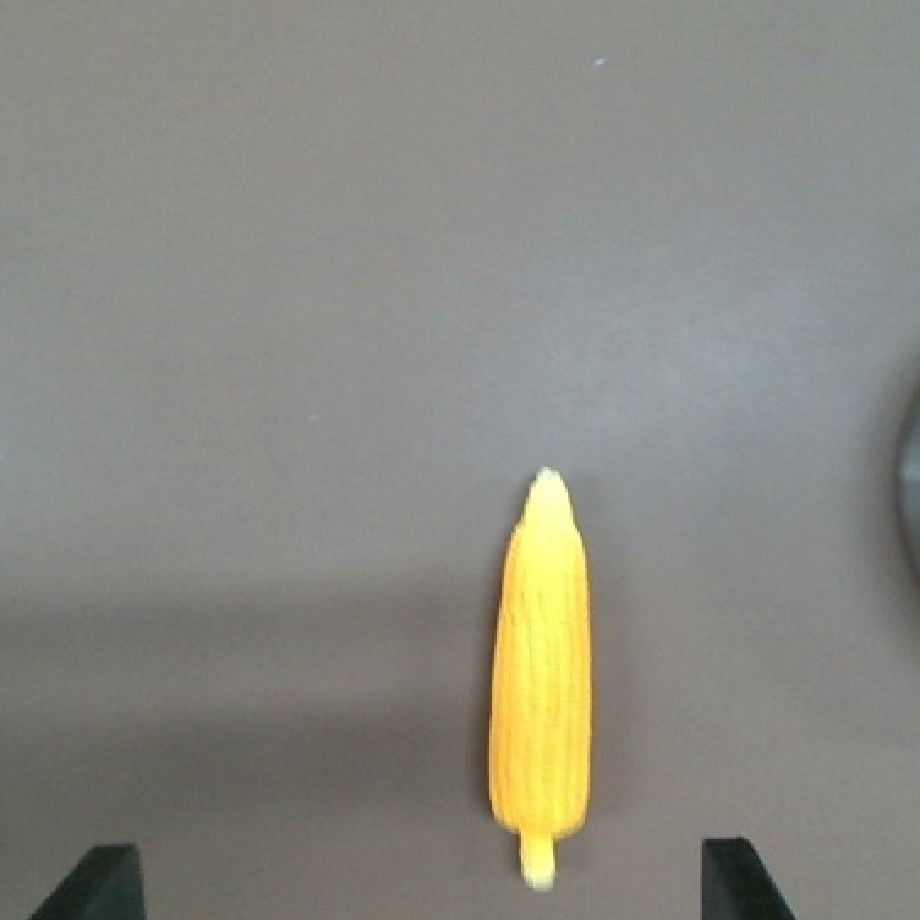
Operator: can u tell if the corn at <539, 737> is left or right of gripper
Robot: right
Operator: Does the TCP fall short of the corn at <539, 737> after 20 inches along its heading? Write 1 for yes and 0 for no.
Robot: 0
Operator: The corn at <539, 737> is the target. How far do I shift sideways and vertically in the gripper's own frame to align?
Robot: right by 1.5 inches and down by 3.3 inches
